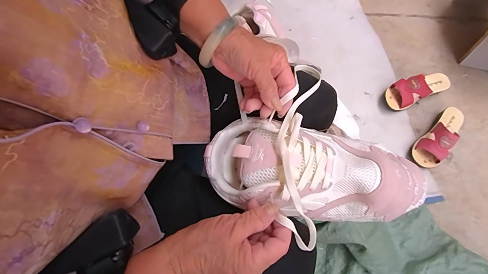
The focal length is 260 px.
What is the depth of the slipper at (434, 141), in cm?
76.8
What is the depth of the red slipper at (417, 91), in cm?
82.4
